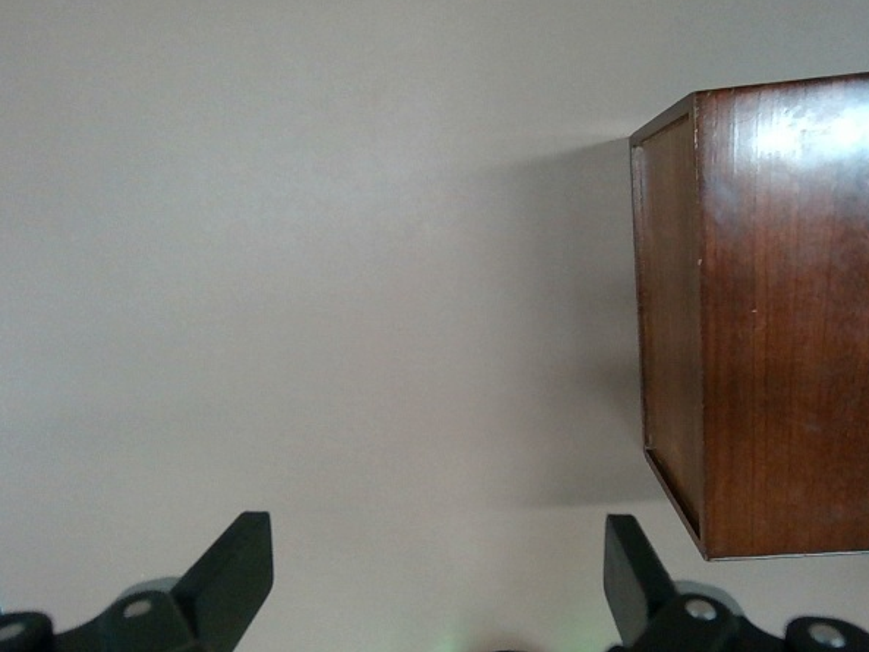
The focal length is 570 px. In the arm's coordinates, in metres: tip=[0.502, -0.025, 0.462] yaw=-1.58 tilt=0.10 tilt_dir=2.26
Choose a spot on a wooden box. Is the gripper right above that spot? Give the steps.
Wooden box: pixel (786, 195)
Going straight down, the gripper lands at: (495, 323)
Error right in the image ≈ 0.206 m
Error up in the image ≈ 0.114 m
Image right, in the arm's axes = (cos(yaw), sin(yaw)) = (cos(-1.58), sin(-1.58)) = (-0.009, -1.000)
Image up, in the arm's axes = (-sin(yaw), cos(yaw)) = (1.000, -0.009)
Move = error right × image right + error up × image up = 0.206 × (-0.009, -1.000) + 0.114 × (1.000, -0.009) = (0.112, -0.207) m
New position = tip + move = (0.502, -0.025) + (0.112, -0.207) = (0.614, -0.232) m
Distance to move = √(0.112² + (-0.207)²) = 0.235 m
Lined up (within 0.02 m)? 0.235 ≥ 0.02, so no
